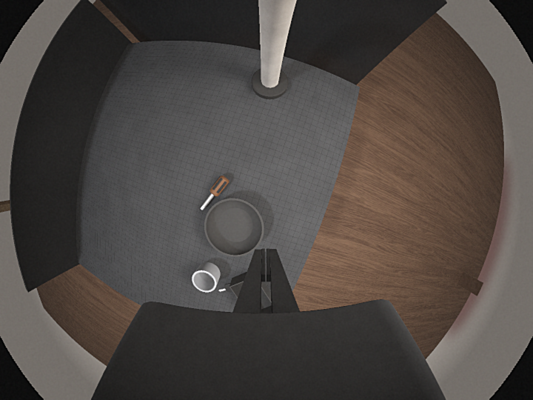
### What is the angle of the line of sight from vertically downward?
6°

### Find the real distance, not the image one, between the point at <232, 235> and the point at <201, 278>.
6 in

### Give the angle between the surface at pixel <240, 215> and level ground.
0°

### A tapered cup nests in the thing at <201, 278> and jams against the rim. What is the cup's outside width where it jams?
2 in

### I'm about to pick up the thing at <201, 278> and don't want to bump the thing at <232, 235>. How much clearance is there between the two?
2 in

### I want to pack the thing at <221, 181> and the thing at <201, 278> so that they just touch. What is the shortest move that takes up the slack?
6 in

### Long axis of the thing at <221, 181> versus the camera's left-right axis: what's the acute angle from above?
50°

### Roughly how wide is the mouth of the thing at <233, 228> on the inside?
5 in

